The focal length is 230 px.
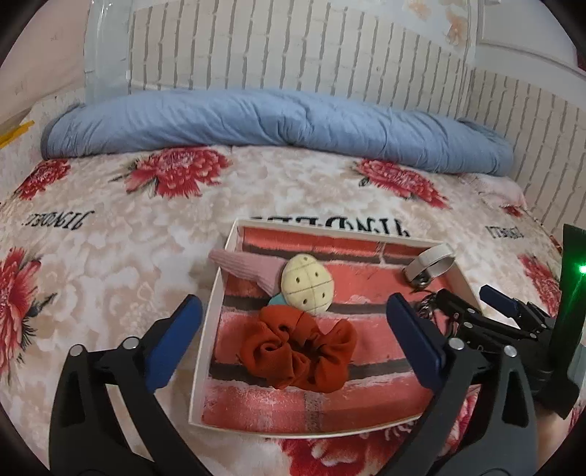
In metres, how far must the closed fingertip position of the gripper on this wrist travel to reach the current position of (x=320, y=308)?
0.09

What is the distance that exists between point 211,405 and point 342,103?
0.84 meters

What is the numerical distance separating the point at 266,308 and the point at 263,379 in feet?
0.22

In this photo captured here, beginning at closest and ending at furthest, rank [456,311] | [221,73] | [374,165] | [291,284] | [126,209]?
1. [456,311]
2. [291,284]
3. [126,209]
4. [374,165]
5. [221,73]

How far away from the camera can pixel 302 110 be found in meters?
0.60

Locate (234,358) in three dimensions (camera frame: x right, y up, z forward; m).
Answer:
(-0.052, -0.113, 0.176)

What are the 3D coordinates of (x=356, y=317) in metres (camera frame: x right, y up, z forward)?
(0.070, -0.093, 0.230)

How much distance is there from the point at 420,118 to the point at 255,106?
0.63 metres

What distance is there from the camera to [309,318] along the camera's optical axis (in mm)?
192

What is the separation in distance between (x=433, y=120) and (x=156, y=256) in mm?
977

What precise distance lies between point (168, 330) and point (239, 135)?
584mm

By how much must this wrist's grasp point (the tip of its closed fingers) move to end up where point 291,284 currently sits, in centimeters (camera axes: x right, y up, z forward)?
(-0.1, -1.2, 7.3)

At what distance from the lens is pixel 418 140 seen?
24.85 inches

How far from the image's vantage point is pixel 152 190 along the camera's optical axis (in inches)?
14.48

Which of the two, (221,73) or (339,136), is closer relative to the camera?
(339,136)

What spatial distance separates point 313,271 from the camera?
0.21 meters

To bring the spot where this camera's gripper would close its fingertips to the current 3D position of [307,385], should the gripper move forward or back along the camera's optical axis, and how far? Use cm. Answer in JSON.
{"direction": "forward", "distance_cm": 2.2}

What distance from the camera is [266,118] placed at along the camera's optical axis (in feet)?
1.82

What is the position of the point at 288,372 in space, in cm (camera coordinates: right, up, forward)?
(-0.3, -9.5, 13.4)

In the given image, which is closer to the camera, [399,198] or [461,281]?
[461,281]

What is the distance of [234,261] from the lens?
217 millimetres

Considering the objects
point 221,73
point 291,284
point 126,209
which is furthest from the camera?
point 221,73

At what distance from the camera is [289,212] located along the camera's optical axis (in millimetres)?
368

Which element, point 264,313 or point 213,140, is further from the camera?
point 213,140

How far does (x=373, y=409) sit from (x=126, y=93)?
1303mm

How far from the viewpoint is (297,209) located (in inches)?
14.84

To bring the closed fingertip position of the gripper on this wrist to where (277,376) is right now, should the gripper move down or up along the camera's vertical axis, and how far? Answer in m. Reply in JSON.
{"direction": "down", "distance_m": 0.064}
